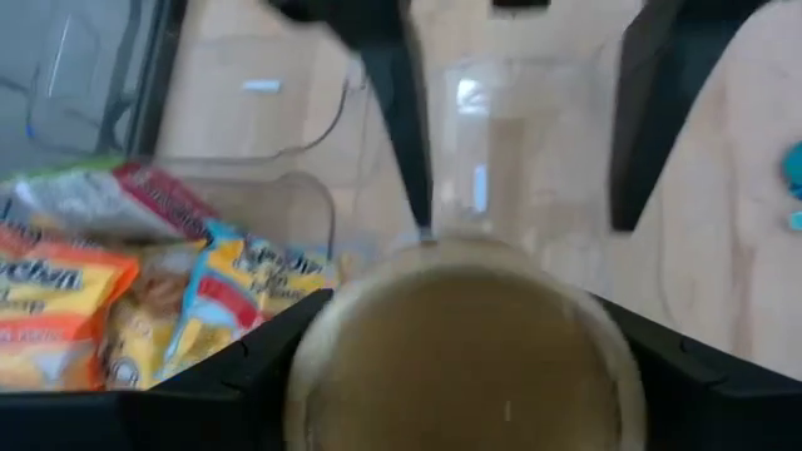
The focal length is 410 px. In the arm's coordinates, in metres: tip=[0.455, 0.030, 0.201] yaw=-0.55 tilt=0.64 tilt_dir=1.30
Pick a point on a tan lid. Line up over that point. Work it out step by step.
Tan lid: pixel (464, 338)
Where the gripper would land: (441, 300)
Gap right in the image ≈ 0.008 m
Gap up in the image ≈ -0.010 m
Image right, in the arm's axes = (cos(yaw), sin(yaw)) = (cos(-0.55), sin(-0.55)) = (0.853, -0.523)
Image up, in the arm's axes = (-sin(yaw), cos(yaw)) = (0.523, 0.853)
Move = gap right · image right + gap up · image up = 0.008 · (0.853, -0.523) + (-0.010) · (0.523, 0.853) = (0.002, -0.013) m
Target = tip + move = (0.455, 0.030) + (0.002, -0.013) = (0.457, 0.017) m
Length of the move = √(0.002² + (-0.013)²) = 0.013 m
Lined up already (within 0.02 m)? 0.013 < 0.02, so yes
